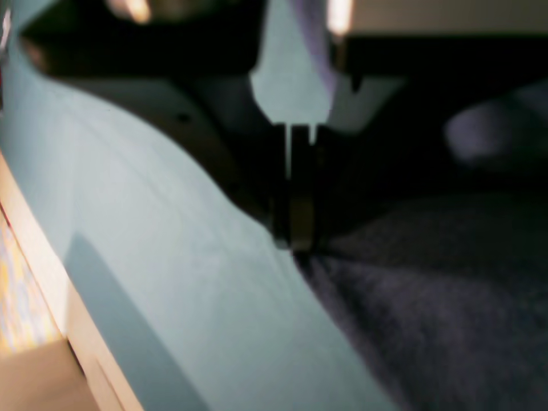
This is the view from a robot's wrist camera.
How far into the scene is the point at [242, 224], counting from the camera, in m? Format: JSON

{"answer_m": 0.221}

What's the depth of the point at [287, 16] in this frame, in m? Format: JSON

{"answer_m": 0.183}

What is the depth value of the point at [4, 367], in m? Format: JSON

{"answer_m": 0.442}

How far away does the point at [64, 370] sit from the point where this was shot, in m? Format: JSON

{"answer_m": 0.478}

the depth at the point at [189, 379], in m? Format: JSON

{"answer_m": 0.285}

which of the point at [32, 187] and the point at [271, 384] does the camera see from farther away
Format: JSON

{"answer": "point at [32, 187]"}

